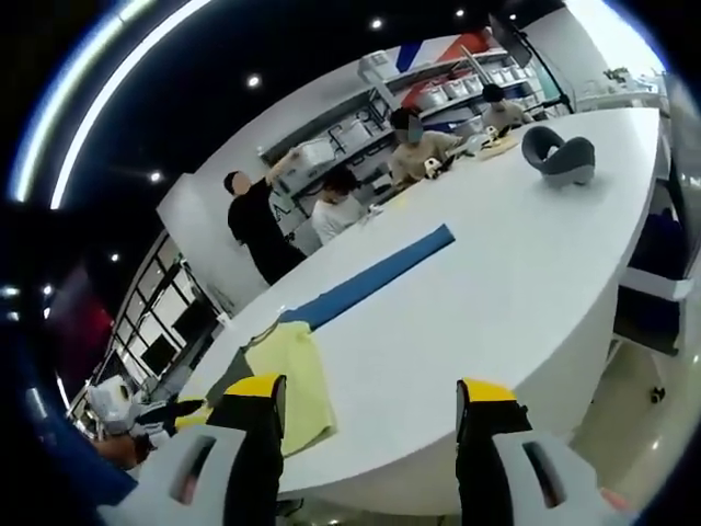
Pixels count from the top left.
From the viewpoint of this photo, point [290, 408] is 26.3 centimetres away.
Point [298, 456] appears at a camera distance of 17.8 centimetres.
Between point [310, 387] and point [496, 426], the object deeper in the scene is point [310, 387].
